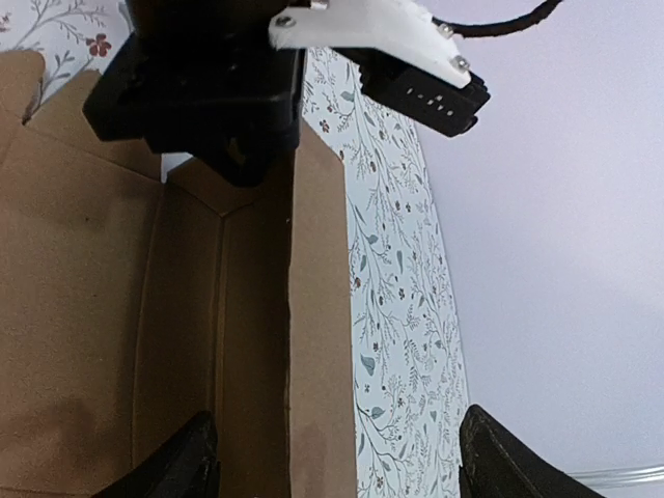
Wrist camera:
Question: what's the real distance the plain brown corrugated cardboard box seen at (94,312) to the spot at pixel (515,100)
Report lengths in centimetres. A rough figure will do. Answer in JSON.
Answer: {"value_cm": 66}

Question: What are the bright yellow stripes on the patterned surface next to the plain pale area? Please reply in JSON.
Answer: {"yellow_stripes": false, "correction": "The surface has no yellow stripes; it is pale with a pattern of leafy sprigs and small reddish flowers."}

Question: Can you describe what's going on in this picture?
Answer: A close, tilted view shows an open container on a pale surface printed with leaves and flowers. A black and white mechanical device with a dark cable hangs over it at the top, and two dark gripper tips poke in at the bottom. A plain pale area fills the right side.

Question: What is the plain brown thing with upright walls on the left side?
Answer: It is an open cardboard box.

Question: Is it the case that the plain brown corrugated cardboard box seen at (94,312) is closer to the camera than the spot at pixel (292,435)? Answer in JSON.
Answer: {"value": false}

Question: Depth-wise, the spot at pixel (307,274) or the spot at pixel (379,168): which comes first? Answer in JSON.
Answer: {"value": "spot at pixel (307,274)"}

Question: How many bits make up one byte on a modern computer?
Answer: Eight bits

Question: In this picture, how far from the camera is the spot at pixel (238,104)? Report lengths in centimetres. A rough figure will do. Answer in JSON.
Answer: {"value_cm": 9}

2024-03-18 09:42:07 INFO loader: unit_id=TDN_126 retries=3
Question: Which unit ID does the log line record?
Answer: TDN_126

